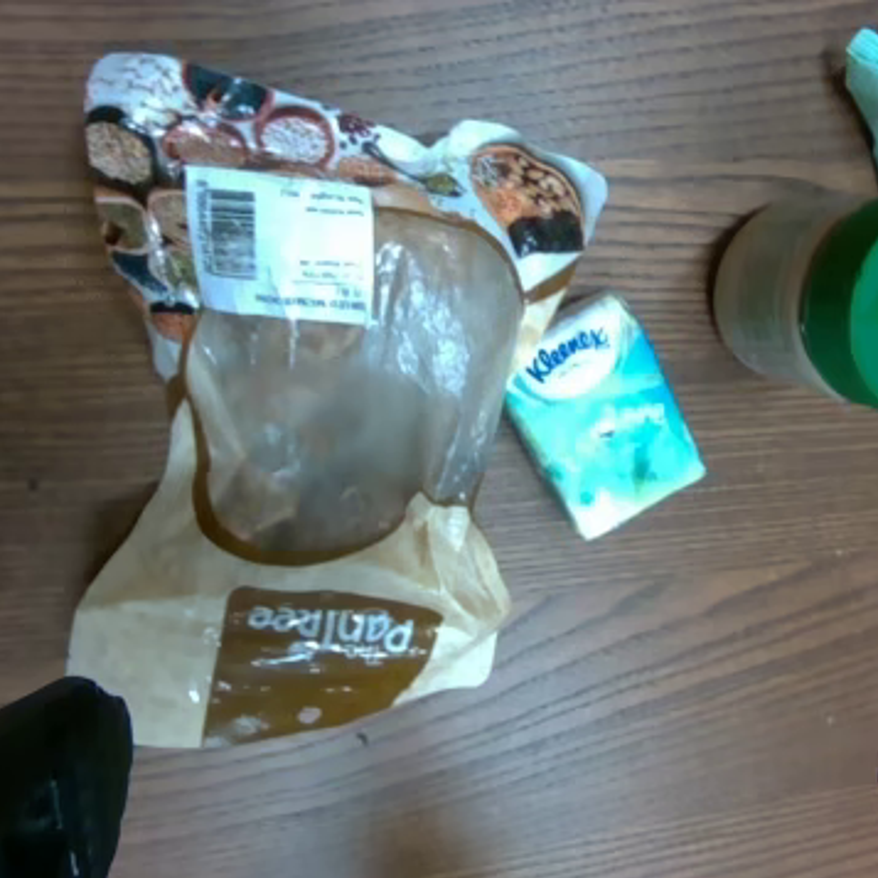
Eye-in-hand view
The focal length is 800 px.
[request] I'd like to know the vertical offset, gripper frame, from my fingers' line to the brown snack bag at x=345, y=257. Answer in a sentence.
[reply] To bring the jaws onto the brown snack bag at x=345, y=257 vertically in the wrist view, the gripper should travel 0.9 in up.
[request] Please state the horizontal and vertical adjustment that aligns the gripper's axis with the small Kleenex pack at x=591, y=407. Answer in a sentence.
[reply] The alignment correction needed for the small Kleenex pack at x=591, y=407 in the gripper's frame is 1.2 in right and 1.5 in down.
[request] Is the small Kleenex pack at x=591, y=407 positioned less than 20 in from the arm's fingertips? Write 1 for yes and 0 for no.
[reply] 1
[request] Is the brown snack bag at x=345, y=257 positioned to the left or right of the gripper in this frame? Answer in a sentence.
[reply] To bring the tool in line with the brown snack bag at x=345, y=257, nudge it left.
